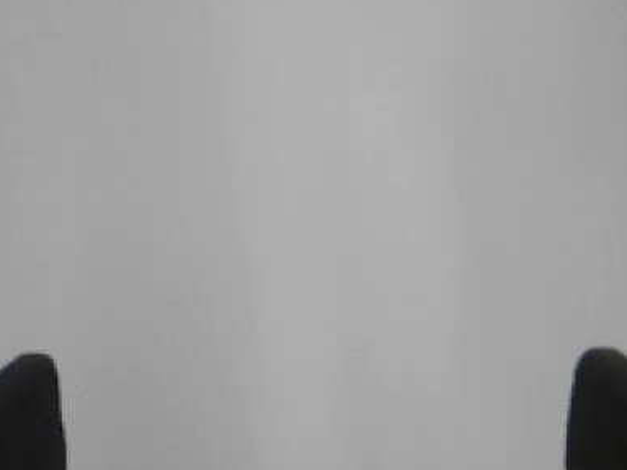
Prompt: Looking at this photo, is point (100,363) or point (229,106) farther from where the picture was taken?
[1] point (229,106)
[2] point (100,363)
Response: 1

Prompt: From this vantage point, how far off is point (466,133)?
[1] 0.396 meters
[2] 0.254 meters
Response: 1

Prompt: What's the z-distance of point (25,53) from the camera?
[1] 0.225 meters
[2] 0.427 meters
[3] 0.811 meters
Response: 2

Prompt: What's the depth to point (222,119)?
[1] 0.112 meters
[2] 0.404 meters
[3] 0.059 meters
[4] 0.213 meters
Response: 2

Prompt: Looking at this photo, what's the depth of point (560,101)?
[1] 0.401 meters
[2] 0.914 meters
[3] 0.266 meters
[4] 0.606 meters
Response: 1

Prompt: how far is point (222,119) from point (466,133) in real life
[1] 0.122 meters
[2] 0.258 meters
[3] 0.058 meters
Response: 1

